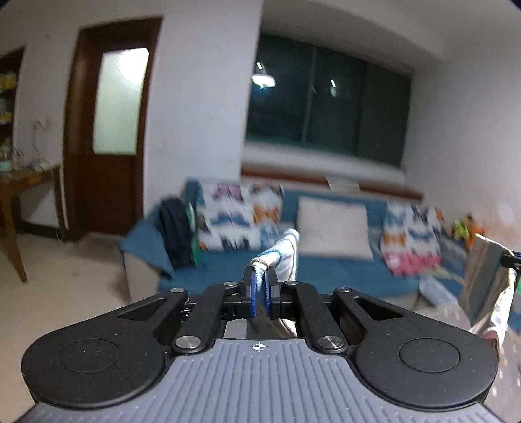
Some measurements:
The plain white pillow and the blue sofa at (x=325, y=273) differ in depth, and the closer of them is the blue sofa.
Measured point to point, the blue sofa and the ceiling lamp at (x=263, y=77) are 6ft apart.
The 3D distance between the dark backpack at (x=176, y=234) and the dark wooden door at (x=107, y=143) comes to 5ft.
